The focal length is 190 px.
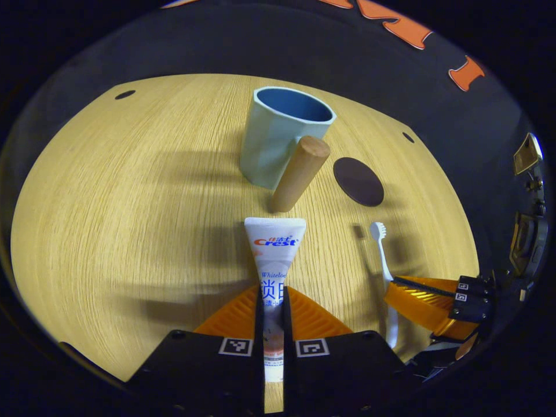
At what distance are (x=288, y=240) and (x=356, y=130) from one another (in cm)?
35.0

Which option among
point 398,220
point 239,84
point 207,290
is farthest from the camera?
point 239,84

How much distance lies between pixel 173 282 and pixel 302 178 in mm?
144

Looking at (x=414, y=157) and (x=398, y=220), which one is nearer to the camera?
(x=398, y=220)

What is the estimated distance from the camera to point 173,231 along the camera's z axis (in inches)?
5.92

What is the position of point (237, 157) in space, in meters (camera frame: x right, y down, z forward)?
(-0.049, -0.071, 0.215)

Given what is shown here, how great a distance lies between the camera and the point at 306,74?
0.400 m

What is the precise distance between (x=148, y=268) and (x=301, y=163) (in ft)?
0.528

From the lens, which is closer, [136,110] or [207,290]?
[207,290]

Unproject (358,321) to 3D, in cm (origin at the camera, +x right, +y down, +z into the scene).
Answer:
(8.6, 13.3, 14.6)

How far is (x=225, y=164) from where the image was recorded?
0.672 ft

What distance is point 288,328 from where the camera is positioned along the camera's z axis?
0.274 feet

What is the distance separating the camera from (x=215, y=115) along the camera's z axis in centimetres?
25.7

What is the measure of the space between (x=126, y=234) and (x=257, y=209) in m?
0.138

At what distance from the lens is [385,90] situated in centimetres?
38.3

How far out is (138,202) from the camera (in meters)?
0.154

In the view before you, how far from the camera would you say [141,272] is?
12.2 cm

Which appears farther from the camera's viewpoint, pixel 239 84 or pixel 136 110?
pixel 239 84

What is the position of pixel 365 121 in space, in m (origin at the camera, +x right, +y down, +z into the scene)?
(0.233, -0.258, 0.399)

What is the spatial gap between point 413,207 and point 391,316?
0.687 ft

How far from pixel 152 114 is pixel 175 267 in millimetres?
305

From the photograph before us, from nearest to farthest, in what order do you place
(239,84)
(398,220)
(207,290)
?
(207,290), (398,220), (239,84)

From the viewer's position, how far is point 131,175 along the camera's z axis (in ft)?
0.551
